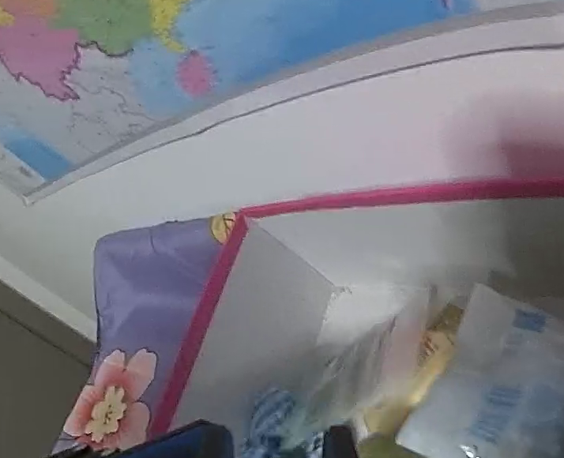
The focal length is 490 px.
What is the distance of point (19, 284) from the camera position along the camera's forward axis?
1.316m

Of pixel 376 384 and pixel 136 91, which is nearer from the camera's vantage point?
pixel 376 384

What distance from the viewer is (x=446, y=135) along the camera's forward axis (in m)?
0.237

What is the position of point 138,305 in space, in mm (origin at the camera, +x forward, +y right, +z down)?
(534, -164, 85)

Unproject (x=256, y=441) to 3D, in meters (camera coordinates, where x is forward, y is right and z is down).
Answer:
(0.262, -0.015, 0.122)

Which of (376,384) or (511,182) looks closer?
(511,182)

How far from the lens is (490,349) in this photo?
0.572 ft

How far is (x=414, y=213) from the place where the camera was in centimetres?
21.4

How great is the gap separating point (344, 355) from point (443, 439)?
116mm

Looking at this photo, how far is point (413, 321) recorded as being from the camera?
23.5 centimetres

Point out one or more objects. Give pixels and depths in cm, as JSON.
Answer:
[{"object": "blue checked cloth", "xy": [286, 457], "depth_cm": 25.0}, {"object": "pale blue-printed packet", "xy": [515, 410], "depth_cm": 14.9}]

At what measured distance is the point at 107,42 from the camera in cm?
28.6

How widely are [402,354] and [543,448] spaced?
0.091 m

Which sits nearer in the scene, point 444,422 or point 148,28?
point 444,422

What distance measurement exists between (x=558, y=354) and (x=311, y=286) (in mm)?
179

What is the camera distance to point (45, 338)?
1.364 meters

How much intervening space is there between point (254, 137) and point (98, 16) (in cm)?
13.0

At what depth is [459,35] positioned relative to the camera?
0.185m
